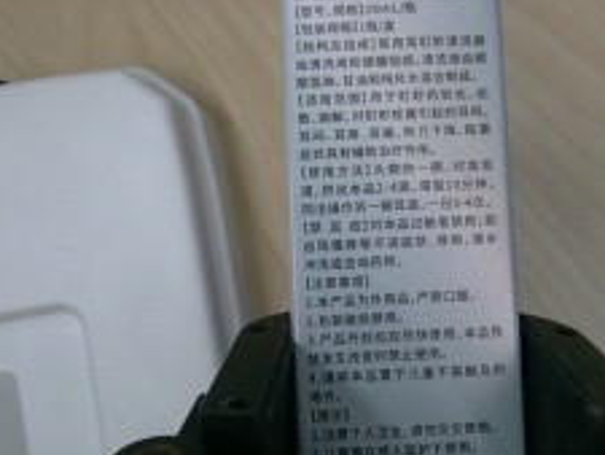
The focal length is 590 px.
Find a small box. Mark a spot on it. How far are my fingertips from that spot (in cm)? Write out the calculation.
Where the fingertips would meet: at (392, 348), depth ≈ 11.2 cm
Small box: at (401, 316), depth ≈ 7.5 cm
Forward = object depth - fingertip depth = 7.5 - 11.2 = -3.7 cm
Right of the fingertips ≈ -0.2 cm
Down from the fingertips ≈ -0.6 cm
Total distance = √(forward² + right² + down²) = √((-3.7)² + (-0.2)² + (-0.6)²) = 3.8 cm
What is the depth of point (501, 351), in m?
0.075
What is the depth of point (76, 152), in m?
0.151
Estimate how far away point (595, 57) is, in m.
0.177
